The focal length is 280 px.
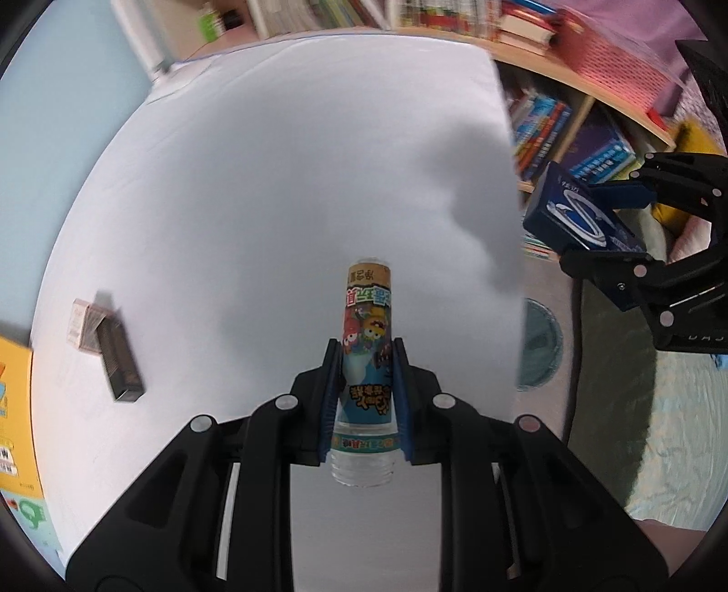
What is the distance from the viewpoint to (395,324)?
175mm

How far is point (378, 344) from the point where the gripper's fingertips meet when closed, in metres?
0.030

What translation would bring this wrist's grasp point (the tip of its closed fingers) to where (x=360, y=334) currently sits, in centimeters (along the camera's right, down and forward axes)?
(-0.2, -1.6, -2.6)

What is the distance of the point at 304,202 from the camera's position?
213 mm

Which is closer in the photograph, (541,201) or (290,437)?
(290,437)

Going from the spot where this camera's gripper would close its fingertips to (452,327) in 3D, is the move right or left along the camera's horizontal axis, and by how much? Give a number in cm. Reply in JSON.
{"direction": "right", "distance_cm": 5.5}

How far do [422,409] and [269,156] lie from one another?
0.823 ft

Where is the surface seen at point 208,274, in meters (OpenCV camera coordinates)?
(-0.126, -0.008, 0.199)

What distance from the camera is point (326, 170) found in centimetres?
22.3

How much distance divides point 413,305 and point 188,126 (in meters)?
0.368

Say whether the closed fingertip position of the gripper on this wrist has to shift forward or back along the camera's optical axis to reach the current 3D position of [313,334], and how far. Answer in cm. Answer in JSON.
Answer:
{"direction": "forward", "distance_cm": 4.6}

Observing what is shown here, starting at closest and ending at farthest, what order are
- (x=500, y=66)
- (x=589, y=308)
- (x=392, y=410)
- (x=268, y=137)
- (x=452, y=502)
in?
(x=452, y=502), (x=392, y=410), (x=268, y=137), (x=500, y=66), (x=589, y=308)

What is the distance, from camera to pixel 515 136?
52.9 centimetres

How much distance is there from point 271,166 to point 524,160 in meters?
0.648

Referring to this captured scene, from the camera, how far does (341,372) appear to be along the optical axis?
10.4 centimetres

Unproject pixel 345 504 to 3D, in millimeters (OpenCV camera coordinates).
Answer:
(-13, 139, 136)

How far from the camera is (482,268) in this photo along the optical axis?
0.184 meters

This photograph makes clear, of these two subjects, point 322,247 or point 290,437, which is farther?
point 322,247

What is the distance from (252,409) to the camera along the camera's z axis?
0.162 metres

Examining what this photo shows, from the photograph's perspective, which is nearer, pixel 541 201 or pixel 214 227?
pixel 541 201

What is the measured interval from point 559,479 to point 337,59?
0.455 metres

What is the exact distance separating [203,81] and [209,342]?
0.456 meters

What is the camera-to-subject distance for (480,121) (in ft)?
0.782

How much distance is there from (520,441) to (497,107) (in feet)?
1.077

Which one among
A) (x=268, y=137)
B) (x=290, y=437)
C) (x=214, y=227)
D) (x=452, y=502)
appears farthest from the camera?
(x=268, y=137)

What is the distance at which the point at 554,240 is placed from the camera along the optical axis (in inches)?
4.61

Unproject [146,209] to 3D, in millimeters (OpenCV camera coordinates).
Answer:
(-247, -83, 234)
